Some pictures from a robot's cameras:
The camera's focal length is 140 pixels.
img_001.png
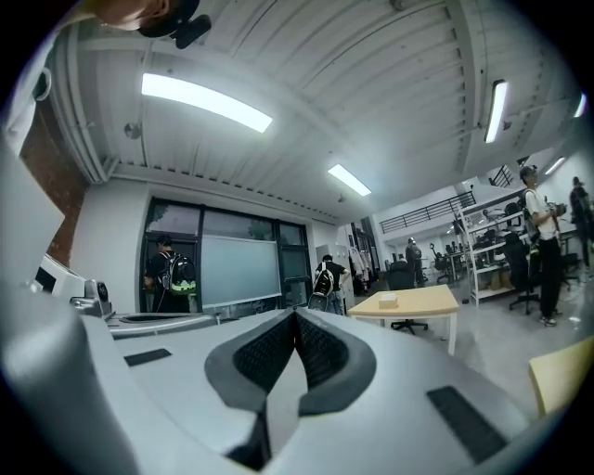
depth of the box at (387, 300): 1.1 metres
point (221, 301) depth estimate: 2.1 metres
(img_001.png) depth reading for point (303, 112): 1.1 metres
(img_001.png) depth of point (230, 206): 2.5 metres
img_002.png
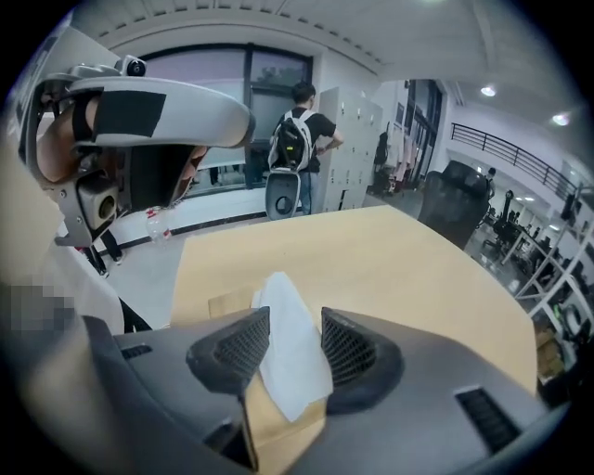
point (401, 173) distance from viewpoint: 2.4 metres
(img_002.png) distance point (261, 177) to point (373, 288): 2.3 metres
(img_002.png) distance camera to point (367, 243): 0.4 metres
